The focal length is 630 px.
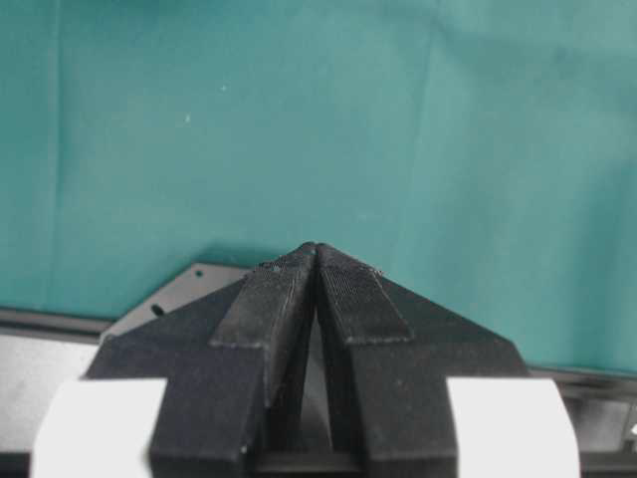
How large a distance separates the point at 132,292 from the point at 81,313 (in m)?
0.04

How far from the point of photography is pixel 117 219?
44.7 cm

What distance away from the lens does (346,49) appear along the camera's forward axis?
0.43m

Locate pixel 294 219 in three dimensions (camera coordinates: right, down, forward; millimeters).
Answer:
(-9, -11, 456)

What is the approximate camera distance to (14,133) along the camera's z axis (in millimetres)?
430

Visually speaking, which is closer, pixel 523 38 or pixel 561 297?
pixel 523 38

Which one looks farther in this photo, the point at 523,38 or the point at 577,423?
the point at 577,423

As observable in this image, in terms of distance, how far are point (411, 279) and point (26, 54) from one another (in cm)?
31.0

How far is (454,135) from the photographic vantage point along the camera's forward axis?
17.78 inches

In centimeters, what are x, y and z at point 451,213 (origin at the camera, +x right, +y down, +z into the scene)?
(10.5, -1.5, 46.4)

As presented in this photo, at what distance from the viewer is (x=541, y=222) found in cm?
47.0

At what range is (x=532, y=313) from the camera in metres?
0.48

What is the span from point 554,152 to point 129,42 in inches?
12.15

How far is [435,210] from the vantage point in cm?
46.2

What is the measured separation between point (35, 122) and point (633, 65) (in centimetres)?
42.1

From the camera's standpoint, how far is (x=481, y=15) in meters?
0.43

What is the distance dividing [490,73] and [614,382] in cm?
25.9

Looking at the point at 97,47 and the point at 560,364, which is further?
the point at 560,364

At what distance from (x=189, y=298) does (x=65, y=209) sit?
10.7 centimetres

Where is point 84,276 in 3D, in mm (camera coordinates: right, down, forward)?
(-160, 30, 454)

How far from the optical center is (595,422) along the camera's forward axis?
0.51 meters
